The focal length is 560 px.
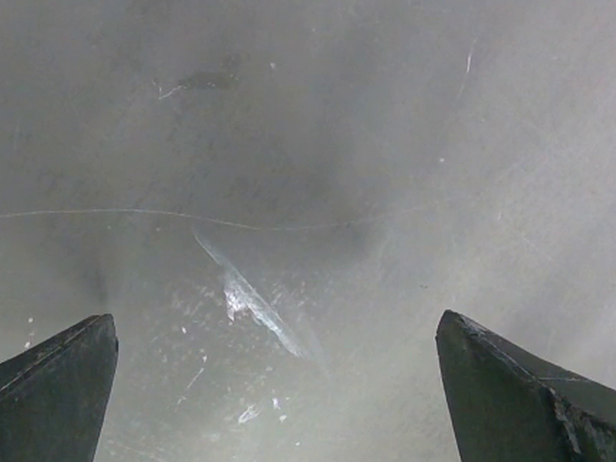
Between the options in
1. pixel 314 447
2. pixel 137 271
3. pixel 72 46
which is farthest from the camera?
pixel 314 447

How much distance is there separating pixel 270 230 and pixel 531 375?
83 mm

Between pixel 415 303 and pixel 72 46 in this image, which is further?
pixel 415 303

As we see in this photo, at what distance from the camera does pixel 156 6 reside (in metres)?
0.132

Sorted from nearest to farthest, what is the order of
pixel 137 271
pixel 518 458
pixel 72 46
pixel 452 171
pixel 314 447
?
pixel 518 458 → pixel 72 46 → pixel 137 271 → pixel 452 171 → pixel 314 447

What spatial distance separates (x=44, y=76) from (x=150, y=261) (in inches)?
2.13

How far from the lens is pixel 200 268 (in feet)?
0.517

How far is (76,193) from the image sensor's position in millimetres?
140

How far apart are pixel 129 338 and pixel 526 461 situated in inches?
4.30

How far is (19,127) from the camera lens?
0.130 m

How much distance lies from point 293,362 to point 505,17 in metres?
0.120

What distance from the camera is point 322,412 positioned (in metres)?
0.190

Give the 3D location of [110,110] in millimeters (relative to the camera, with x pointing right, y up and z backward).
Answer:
(-49, 30, -136)

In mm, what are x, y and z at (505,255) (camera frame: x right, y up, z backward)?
(66, -9, -191)

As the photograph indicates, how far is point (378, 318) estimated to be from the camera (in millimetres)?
184

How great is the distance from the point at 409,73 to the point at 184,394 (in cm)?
11.6

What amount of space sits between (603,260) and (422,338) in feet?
0.241

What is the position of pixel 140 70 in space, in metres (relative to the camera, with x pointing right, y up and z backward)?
(-0.041, 0.039, -0.135)

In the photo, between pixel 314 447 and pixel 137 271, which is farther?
pixel 314 447

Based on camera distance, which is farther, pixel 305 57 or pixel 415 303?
pixel 415 303

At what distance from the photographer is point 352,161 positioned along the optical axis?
16.2 centimetres

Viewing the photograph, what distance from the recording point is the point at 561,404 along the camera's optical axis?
8.8 cm

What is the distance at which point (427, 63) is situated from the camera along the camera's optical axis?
0.522 ft
